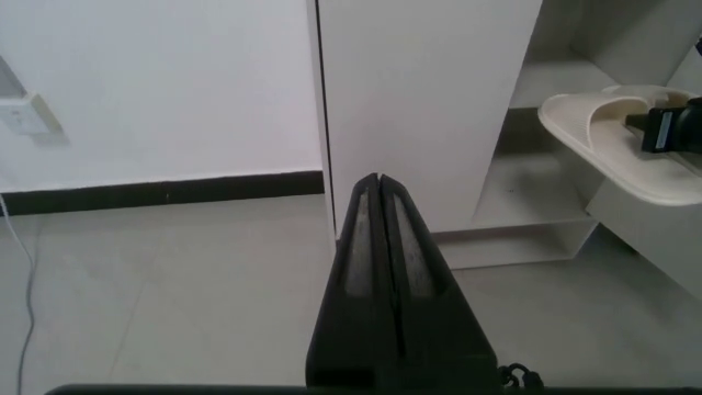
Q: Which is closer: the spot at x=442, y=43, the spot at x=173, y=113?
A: spot at x=442, y=43
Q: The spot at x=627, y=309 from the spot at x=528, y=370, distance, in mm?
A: 232
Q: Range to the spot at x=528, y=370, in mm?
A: 525
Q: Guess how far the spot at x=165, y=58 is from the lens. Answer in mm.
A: 556
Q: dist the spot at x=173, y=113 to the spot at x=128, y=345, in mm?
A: 387
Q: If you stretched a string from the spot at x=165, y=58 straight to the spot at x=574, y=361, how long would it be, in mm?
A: 794
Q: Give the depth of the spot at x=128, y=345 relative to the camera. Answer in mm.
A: 562
